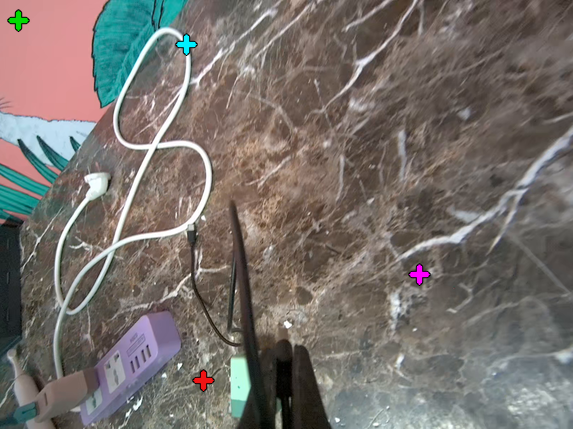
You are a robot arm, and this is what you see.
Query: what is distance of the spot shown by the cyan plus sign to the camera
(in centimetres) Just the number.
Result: 36.8
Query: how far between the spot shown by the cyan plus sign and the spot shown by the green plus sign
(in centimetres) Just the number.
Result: 24.5
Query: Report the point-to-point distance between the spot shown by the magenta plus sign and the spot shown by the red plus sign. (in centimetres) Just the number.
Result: 24.2
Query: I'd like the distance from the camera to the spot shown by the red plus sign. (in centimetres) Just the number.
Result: 25.7
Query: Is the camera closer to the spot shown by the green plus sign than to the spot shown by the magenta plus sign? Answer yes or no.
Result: no
